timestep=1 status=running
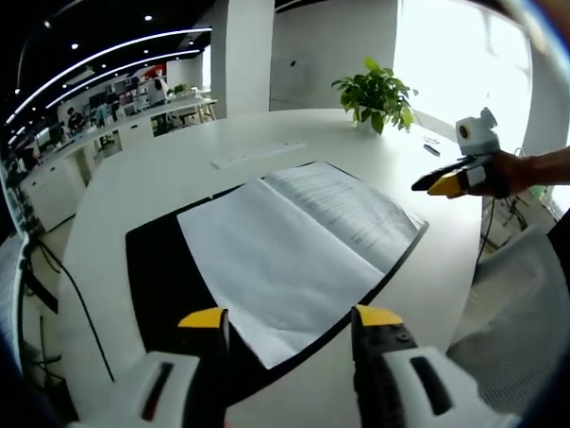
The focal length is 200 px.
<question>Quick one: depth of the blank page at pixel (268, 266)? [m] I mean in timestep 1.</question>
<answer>Approximately 0.247m.</answer>
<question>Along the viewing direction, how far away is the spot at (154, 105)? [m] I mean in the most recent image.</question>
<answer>Approximately 3.061m.</answer>
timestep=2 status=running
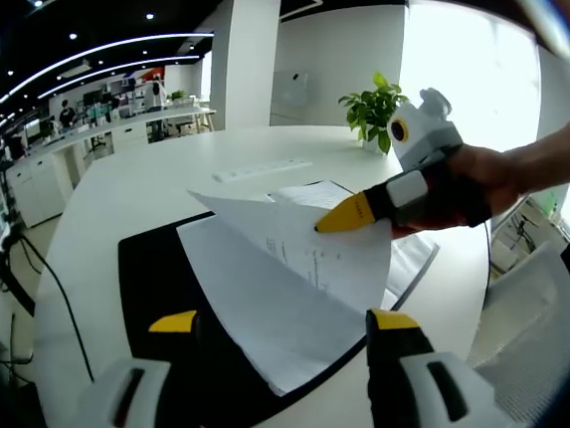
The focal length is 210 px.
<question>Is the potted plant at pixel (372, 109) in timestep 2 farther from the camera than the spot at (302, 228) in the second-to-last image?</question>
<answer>Yep.</answer>
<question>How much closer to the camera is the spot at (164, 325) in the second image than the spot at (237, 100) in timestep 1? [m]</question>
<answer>2.383m.</answer>
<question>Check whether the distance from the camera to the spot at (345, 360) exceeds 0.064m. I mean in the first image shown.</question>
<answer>Yep.</answer>
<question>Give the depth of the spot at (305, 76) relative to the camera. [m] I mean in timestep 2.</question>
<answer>Approximately 2.749m.</answer>
